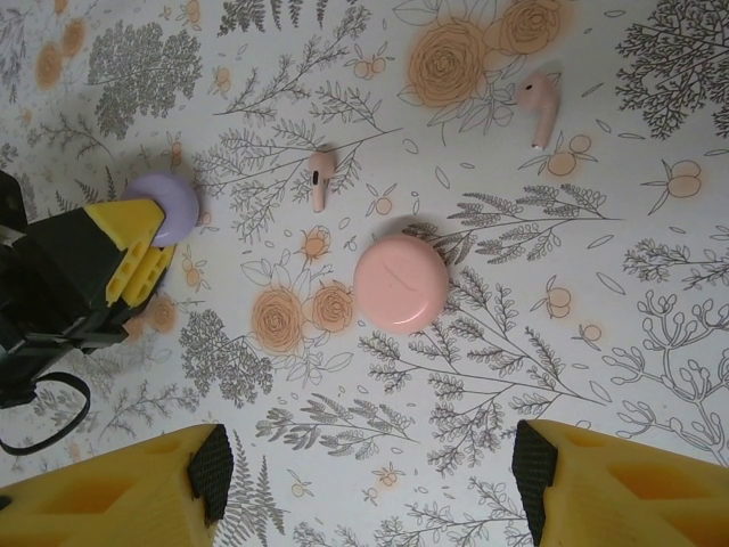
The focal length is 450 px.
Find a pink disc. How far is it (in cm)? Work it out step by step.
Location: (398, 284)
Edges: (369, 247), (432, 320)
Apparent size = sqrt((432 - 369)^2 + (320 - 247)^2) = 96 px
Actual size: about 4.8 cm
Depth = focal length * actual size / apparent size = 450 * 4.8 / 96 = 22.5 cm
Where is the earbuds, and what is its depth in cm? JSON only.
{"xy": [322, 179], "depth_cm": 24.8}
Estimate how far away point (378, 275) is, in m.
0.22
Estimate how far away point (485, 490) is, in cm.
21.7
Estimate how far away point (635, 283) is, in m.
0.19
